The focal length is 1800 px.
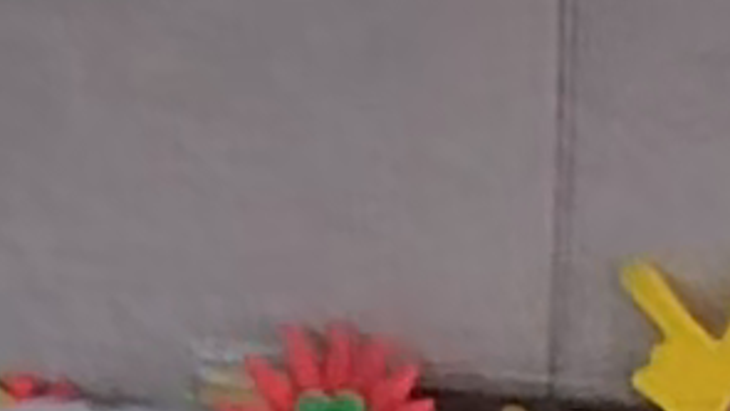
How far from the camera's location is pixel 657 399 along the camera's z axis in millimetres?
399

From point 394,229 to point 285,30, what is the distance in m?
0.06

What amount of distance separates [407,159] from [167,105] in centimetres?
5.2

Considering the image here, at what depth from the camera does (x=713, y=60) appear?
14.23 inches

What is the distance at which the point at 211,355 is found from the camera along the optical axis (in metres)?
0.43

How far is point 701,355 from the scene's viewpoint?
39.5 centimetres

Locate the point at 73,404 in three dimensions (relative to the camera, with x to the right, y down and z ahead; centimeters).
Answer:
(-7.1, 4.9, 44.6)

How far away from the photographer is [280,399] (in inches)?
16.45

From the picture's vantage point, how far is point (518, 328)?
0.41 meters

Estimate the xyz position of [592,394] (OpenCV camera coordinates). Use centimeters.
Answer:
(5.4, 4.5, 42.1)

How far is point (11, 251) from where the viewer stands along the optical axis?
16.41 inches

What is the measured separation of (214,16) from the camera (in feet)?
1.22

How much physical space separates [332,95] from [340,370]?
0.07 m

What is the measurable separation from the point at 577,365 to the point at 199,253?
0.09m

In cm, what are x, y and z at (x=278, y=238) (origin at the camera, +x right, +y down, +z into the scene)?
(-1.9, 0.8, 40.7)

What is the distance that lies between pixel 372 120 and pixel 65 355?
0.10 meters

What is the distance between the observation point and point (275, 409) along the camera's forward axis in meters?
0.42
